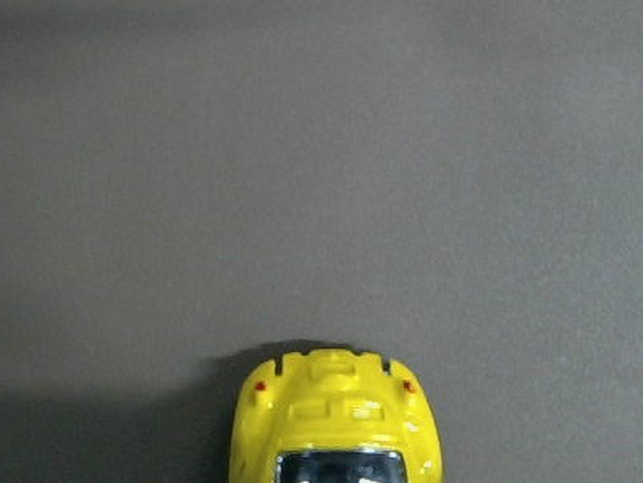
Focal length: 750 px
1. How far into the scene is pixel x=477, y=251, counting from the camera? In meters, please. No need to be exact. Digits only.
0.19
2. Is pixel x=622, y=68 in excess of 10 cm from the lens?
yes
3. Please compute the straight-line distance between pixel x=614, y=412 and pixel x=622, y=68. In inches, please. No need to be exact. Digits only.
3
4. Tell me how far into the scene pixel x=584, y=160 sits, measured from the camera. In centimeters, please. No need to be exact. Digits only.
19
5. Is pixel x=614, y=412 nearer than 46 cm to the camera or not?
yes
